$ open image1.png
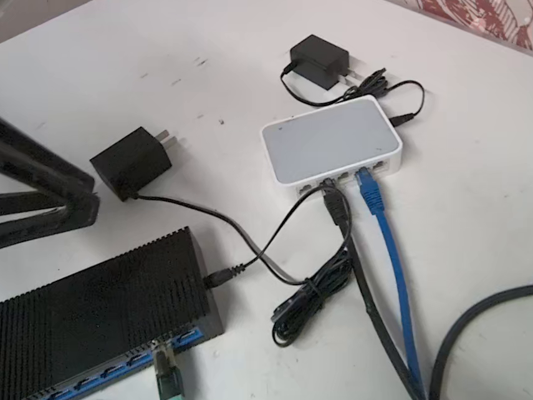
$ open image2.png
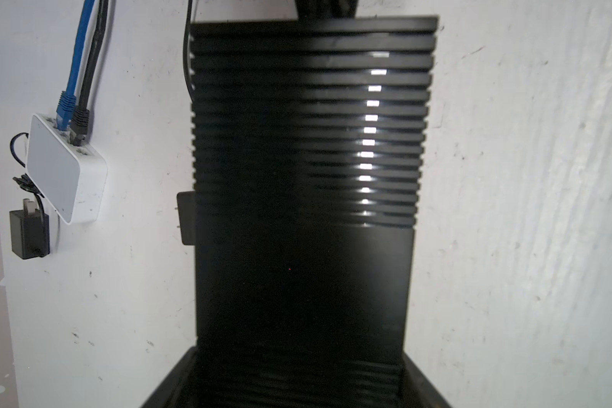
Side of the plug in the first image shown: left.
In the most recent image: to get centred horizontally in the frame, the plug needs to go right.
